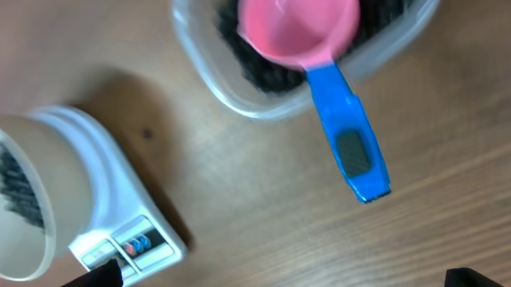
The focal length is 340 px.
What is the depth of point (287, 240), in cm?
33.6
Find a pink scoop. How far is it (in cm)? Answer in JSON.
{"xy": [299, 2], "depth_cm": 22.6}
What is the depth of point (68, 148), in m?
0.329
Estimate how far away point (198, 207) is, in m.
0.363
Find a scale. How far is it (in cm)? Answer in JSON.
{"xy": [128, 236], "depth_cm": 38.0}
